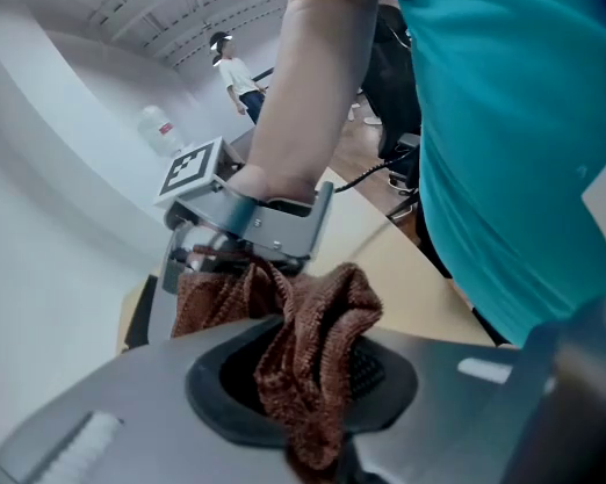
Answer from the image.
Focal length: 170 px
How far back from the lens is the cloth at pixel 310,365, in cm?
Roughly 7.8 cm.
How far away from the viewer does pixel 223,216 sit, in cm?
Roughly 10.8 cm.
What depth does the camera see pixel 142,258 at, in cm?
Roughly 72.7 cm.
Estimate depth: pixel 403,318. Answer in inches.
Roughly 8.9 in.
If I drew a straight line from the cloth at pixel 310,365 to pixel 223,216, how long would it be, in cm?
Roughly 10.1 cm.
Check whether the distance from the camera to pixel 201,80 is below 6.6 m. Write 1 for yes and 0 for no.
1
